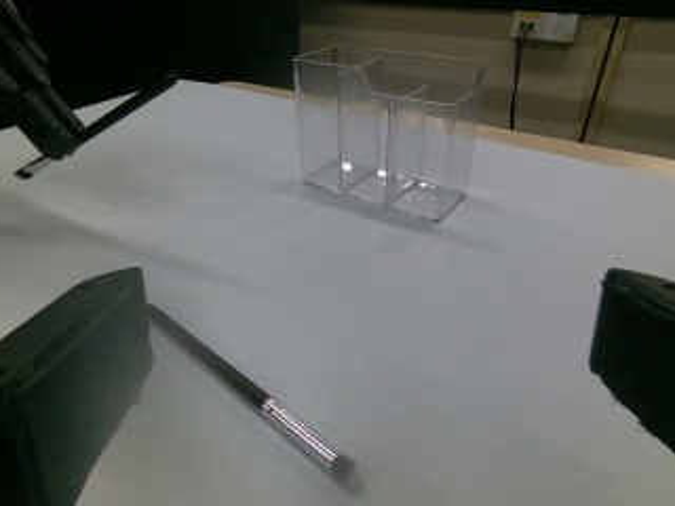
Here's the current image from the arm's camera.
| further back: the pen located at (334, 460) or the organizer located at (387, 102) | the organizer |
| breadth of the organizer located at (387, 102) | 133 mm |
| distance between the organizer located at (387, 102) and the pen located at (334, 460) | 222 mm |
